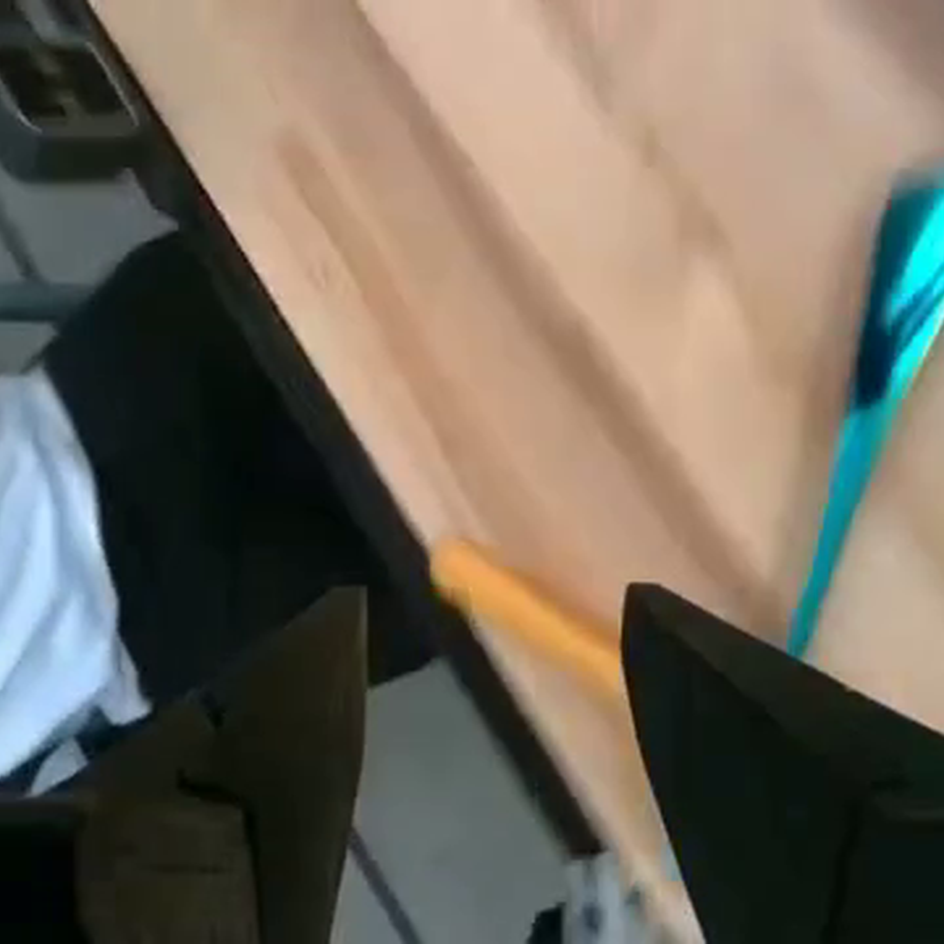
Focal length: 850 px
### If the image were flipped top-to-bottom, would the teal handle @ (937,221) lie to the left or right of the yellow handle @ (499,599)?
right

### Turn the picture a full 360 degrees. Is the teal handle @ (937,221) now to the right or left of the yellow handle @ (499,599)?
right

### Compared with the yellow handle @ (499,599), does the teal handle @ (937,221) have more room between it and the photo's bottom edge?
yes

